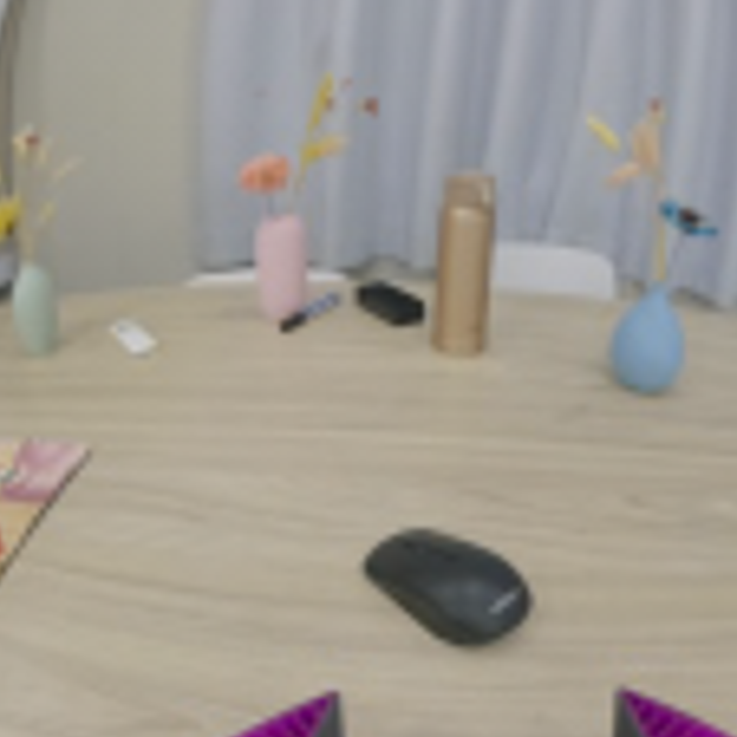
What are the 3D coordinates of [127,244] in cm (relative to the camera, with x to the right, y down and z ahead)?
(-67.3, -36.5, 144.9)

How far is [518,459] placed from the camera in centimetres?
47.2

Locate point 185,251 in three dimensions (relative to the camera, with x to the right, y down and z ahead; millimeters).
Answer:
(-490, -325, 1443)

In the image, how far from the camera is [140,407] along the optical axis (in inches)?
22.65

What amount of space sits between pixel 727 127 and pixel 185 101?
1.316m

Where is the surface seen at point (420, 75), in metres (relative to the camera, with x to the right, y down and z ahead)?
(0.083, -0.683, 1.185)

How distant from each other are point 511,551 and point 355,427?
20.4 centimetres

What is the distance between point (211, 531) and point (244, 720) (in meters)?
0.161

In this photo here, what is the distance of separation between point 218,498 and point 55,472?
0.584 ft

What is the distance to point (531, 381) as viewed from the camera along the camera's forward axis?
61.5 cm

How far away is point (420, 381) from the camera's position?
61.2cm

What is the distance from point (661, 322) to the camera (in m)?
0.556

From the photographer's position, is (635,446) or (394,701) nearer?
(394,701)

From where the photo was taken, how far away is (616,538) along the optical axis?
37.2 cm

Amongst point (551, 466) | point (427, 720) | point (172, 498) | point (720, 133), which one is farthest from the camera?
point (720, 133)

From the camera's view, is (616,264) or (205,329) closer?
(205,329)

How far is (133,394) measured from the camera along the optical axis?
607 millimetres

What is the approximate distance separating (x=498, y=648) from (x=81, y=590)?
0.917ft

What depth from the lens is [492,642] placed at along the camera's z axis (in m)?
0.293

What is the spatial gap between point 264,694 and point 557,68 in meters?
1.335

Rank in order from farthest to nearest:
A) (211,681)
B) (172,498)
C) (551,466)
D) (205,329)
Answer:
(205,329)
(551,466)
(172,498)
(211,681)

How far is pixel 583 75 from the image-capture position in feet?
3.636

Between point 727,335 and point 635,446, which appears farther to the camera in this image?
point 727,335
